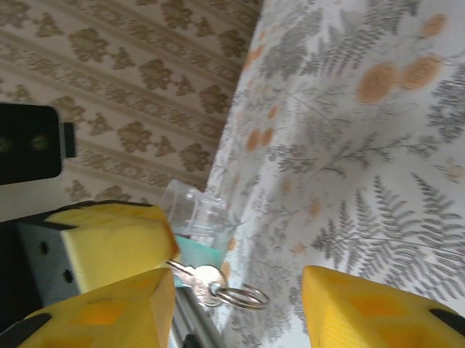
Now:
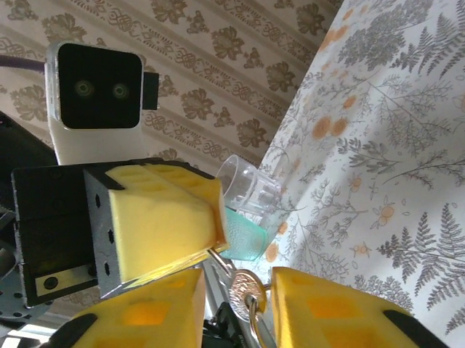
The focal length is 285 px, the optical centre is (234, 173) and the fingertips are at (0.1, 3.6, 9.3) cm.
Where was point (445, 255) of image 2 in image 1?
[363, 237]
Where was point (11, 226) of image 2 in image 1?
out of view
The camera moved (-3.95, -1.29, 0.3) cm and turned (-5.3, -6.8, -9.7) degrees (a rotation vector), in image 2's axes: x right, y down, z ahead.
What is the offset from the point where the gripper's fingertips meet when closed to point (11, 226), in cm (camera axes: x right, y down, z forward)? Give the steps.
Match in image 1: out of view, so can't triangulate
Depth by eye ≈ 20.1 cm
Right of the camera ≈ -16.0 cm
Down from the camera ≈ 3.8 cm
From the fingertips = (right, down, depth) - fingertips = (-16.0, 3.8, 20.1) - (0.1, 3.6, 9.3) = (-16.1, 0.2, 10.8) cm
Is that point where the fingertips would close? no
